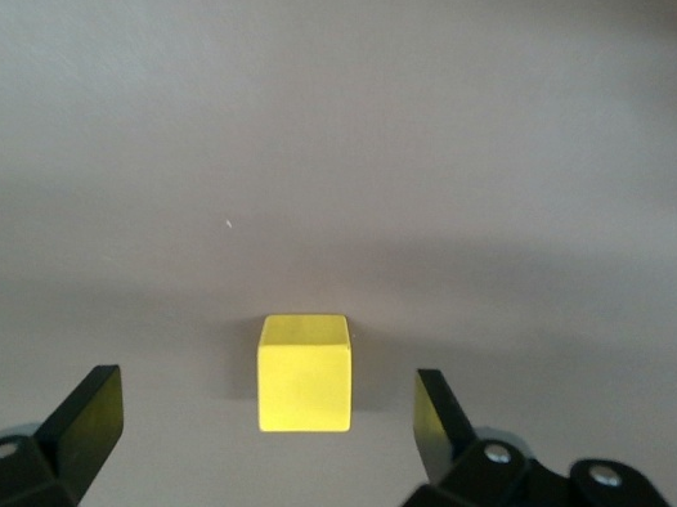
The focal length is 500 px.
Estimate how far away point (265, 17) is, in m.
0.286
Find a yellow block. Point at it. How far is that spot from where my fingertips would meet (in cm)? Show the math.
Where the fingertips would meet: at (272, 381), depth: about 16.4 cm
Yellow block: at (304, 353), depth: about 26.4 cm
Ahead = object depth - fingertip depth = 26.4 - 16.4 = 10.0 cm
Right of the fingertips: about 1.0 cm
Down from the fingertips: about 2.1 cm
Total distance = sqrt(ahead^2 + right^2 + down^2) = sqrt(10.0^2 + 1.0^2 + 2.1^2) = 10.3 cm
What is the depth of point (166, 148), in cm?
29.7
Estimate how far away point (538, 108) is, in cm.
28.9
